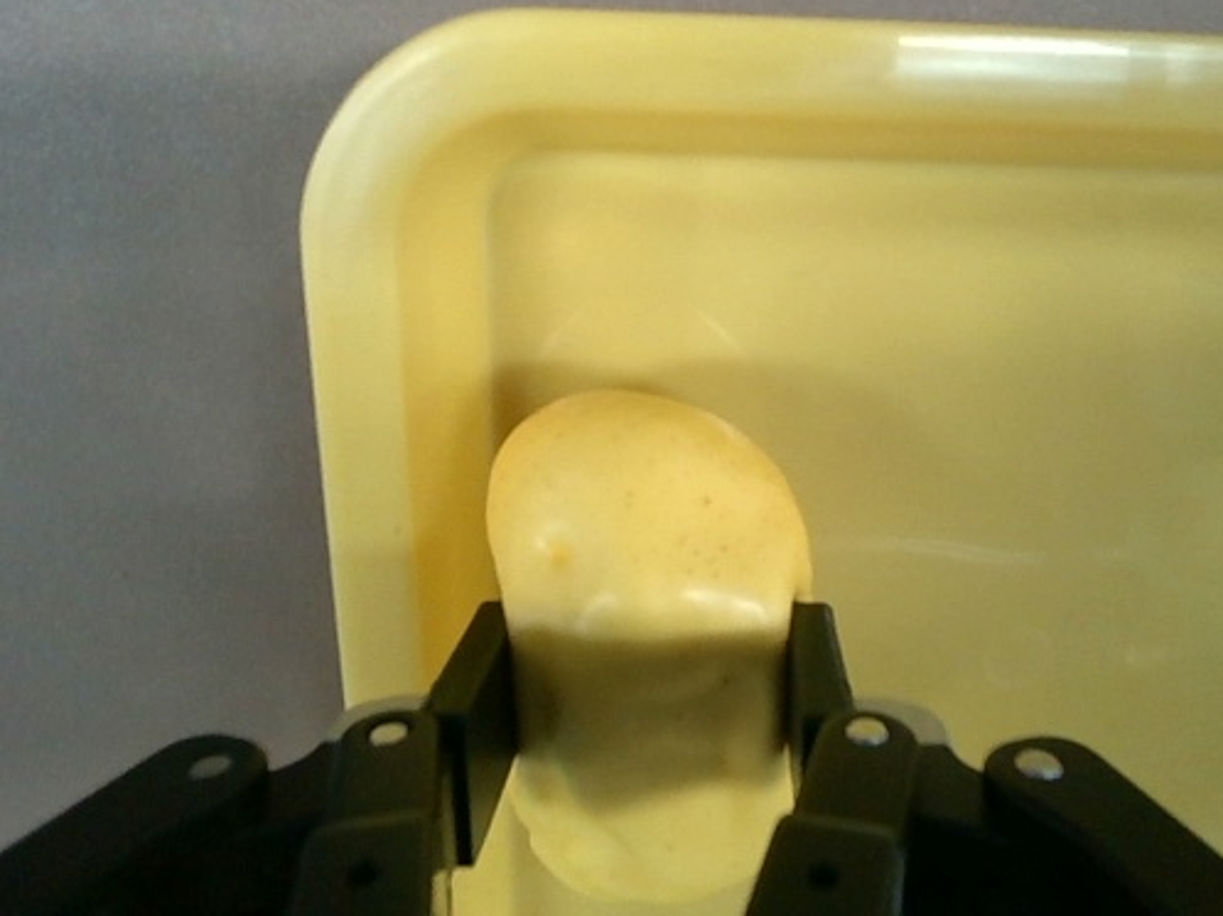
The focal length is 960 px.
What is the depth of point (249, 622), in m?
0.207
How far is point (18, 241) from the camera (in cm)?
18.1
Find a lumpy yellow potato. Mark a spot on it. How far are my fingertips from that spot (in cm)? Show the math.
Where the fingertips would meet: at (654, 696), depth ≈ 16.4 cm
Lumpy yellow potato: at (649, 548), depth ≈ 14.4 cm
Forward = object depth - fingertip depth = 14.4 - 16.4 = -2.0 cm
Right of the fingertips ≈ 0.0 cm
Down from the fingertips ≈ -3.0 cm
Total distance = √(forward² + right² + down²) = √((-2.0)² + 0.0² + (-3.0)²) = 3.6 cm
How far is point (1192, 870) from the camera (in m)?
0.091
